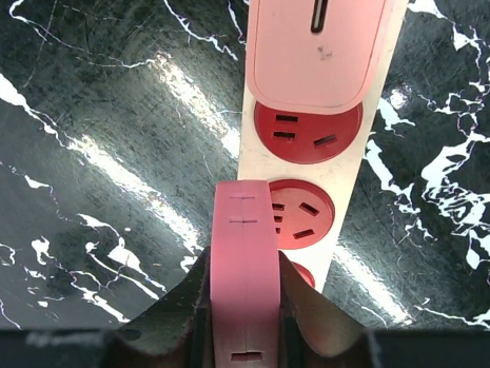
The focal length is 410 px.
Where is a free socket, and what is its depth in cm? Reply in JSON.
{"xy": [307, 126], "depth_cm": 14.2}
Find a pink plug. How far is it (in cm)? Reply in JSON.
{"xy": [246, 328], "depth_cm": 10.1}
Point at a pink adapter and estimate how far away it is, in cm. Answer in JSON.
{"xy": [325, 23], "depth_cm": 8.1}
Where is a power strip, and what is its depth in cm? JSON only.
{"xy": [307, 212], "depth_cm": 16.6}
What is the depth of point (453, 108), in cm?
16.8
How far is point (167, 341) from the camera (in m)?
0.07
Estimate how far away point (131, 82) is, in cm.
16.9
